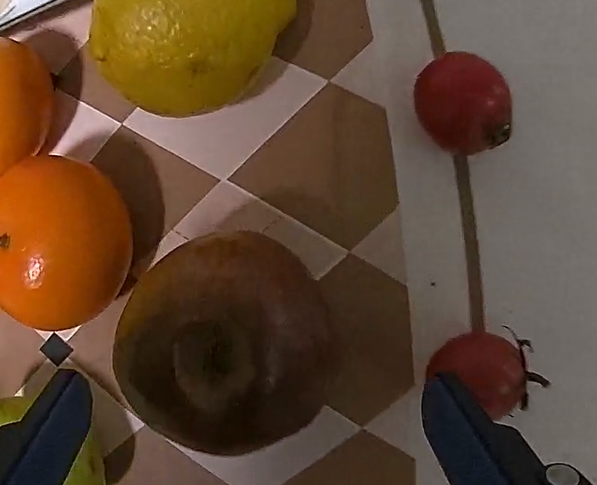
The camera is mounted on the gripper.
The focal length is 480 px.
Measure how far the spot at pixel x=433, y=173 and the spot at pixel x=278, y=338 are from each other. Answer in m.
~0.079 metres.

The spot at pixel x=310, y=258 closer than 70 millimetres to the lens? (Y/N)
N.

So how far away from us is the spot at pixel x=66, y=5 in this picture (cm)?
~19.1 centimetres.

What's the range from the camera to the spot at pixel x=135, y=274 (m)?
~0.175 metres.

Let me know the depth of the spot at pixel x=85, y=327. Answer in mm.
~180 millimetres.

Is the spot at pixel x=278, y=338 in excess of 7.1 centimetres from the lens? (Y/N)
Y.

